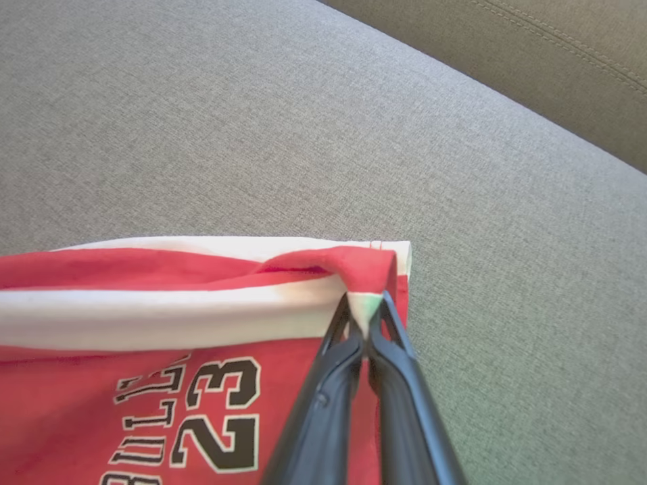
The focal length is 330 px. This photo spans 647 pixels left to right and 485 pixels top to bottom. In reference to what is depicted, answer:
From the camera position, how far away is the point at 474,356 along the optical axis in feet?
0.48

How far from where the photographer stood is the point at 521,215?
18.0 cm

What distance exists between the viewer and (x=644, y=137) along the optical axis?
282 millimetres

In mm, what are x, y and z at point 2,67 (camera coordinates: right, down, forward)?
(-261, -143, 295)

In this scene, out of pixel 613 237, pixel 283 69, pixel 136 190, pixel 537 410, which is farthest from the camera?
pixel 283 69

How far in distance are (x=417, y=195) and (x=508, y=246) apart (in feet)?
0.19

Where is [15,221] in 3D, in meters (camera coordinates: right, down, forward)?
(-0.188, -0.013, 0.218)

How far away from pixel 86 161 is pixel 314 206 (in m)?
0.15

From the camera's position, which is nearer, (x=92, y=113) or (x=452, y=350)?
(x=452, y=350)

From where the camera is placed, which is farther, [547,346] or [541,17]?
[541,17]

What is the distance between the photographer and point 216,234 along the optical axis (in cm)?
19.3

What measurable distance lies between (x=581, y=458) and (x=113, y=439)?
8.11 inches

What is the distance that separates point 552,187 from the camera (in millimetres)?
188

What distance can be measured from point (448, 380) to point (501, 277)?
61 mm

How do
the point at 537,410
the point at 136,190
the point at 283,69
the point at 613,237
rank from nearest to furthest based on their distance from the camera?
the point at 537,410 < the point at 613,237 < the point at 136,190 < the point at 283,69

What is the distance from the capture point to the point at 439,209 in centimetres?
18.6

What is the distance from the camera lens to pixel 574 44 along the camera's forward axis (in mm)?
290

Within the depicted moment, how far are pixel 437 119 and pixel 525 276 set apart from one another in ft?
0.38

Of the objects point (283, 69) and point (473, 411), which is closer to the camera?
point (473, 411)

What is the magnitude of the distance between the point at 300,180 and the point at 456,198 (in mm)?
92

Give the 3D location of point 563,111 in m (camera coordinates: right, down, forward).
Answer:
(0.237, -0.131, 0.313)

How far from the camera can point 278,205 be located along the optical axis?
0.648ft

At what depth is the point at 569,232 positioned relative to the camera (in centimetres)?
17.2
